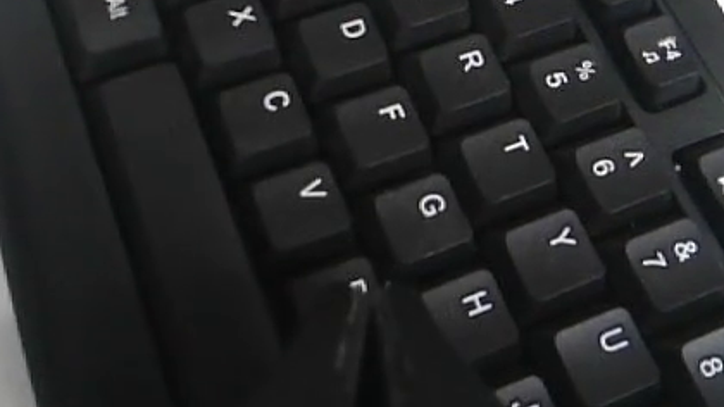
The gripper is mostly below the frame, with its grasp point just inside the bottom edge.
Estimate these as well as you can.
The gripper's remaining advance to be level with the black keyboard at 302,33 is 0.057 m.
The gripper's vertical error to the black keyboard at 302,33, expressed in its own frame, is 0.039 m up.
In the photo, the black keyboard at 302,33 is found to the left of the gripper.
